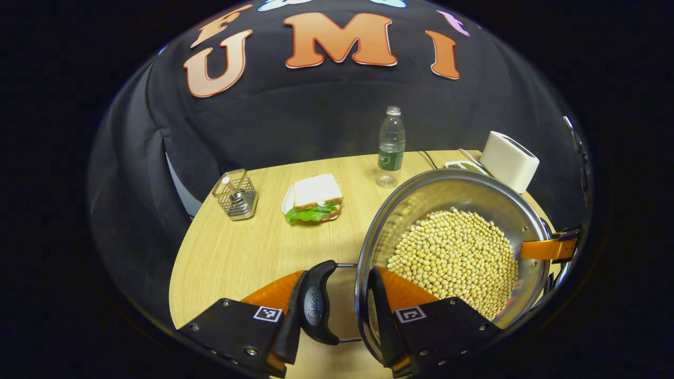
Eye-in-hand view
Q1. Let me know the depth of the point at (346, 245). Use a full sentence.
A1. As far as I can tell, the point at (346, 245) is 30.0 centimetres from the camera.

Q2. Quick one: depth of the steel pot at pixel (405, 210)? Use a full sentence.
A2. From the lens, the steel pot at pixel (405, 210) is about 18.4 centimetres away.

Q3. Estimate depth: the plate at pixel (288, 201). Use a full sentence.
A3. The picture puts the plate at pixel (288, 201) at a depth of 40.1 centimetres.

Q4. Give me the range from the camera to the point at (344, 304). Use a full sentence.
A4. The point at (344, 304) lies at roughly 20.0 centimetres from the camera.

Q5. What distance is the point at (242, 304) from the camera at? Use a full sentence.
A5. The range from the camera to the point at (242, 304) is 6.3 centimetres.

